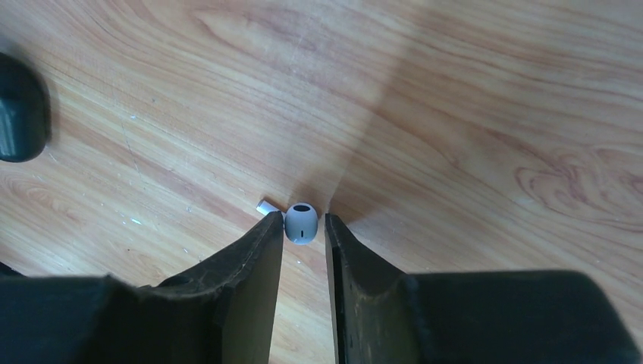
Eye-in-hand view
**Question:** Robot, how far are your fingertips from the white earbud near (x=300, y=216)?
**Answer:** 0.4 centimetres

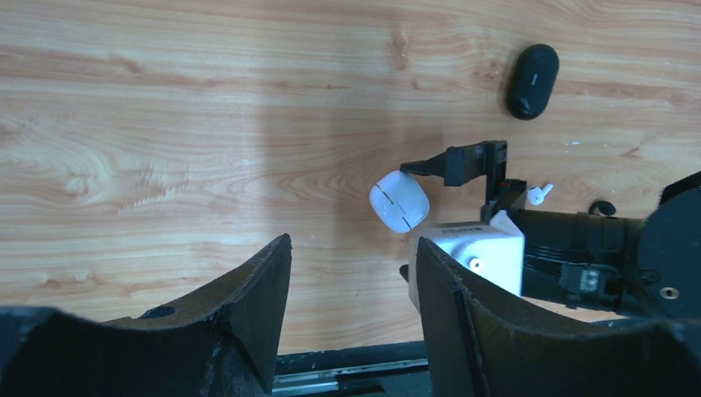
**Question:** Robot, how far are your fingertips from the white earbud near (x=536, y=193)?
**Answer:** 28.1 centimetres

